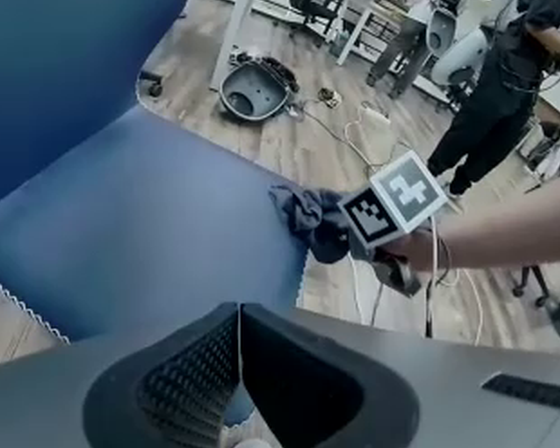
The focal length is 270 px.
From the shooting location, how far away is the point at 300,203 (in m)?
0.418

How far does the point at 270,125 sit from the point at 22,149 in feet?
4.112

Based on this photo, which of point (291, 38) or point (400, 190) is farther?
point (291, 38)

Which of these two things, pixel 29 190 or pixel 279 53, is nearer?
pixel 29 190

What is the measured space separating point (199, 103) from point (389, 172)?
3.999ft

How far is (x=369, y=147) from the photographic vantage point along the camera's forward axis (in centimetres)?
170.1

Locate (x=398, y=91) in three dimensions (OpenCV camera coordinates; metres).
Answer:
(1.400, -1.454, 2.822)

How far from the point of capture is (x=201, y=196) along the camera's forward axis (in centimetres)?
38.1

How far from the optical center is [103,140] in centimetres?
34.6

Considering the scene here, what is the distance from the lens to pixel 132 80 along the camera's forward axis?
36.8 centimetres

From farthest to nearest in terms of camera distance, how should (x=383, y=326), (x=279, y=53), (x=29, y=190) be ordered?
(x=279, y=53) → (x=383, y=326) → (x=29, y=190)

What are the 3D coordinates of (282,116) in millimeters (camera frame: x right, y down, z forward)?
(27, -614, 1492)

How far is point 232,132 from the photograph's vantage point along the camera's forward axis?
120.0 centimetres

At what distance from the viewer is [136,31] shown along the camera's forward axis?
0.299 meters

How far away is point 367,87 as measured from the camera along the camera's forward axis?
2.607m

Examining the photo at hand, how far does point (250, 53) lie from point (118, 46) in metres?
2.010

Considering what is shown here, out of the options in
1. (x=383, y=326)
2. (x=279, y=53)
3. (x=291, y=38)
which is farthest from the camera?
(x=291, y=38)

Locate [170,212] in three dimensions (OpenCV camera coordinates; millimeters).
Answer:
(-143, -13, 340)

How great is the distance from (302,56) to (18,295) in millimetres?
2862

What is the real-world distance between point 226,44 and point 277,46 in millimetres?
1481

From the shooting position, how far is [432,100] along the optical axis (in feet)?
12.348

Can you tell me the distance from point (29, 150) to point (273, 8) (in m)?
4.018

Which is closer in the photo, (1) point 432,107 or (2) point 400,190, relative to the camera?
(2) point 400,190
